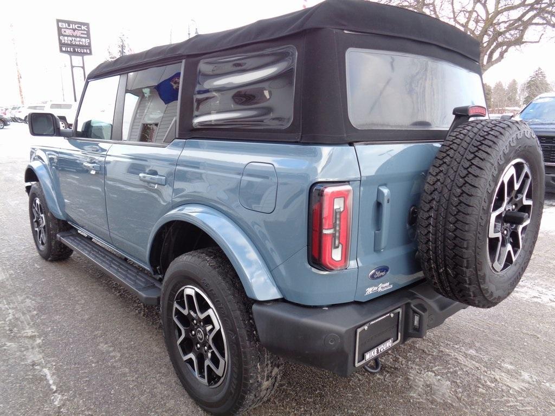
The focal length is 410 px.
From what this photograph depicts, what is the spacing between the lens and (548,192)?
7887 millimetres

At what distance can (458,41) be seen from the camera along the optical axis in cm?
243

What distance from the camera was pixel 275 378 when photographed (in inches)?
80.7

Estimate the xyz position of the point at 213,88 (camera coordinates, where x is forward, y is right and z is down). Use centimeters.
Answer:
(233, -37, -69)

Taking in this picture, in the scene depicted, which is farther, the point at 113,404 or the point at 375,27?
the point at 113,404

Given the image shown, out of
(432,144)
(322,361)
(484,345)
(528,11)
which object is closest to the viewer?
(322,361)

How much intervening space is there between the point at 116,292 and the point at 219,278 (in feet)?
7.25

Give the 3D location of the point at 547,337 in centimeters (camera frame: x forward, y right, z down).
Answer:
(302, 200, 96)

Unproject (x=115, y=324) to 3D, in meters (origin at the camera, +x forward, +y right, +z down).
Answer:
(3.20, -1.27, 0.92)

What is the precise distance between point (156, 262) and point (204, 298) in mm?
752

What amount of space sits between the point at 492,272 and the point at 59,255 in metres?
4.26

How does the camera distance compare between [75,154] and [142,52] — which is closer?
[142,52]

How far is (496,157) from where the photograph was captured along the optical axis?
5.99 feet

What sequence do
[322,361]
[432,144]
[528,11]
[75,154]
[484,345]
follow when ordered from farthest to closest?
[528,11] > [75,154] > [484,345] > [432,144] > [322,361]

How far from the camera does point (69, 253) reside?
4535 mm

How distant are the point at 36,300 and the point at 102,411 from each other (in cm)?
182

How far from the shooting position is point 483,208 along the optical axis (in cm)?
180

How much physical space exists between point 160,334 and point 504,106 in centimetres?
7855

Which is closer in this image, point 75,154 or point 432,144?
point 432,144

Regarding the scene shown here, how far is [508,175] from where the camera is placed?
1.98 metres

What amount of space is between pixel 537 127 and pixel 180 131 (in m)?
7.62

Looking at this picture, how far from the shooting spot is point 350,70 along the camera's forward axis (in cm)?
188

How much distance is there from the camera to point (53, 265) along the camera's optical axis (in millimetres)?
4500
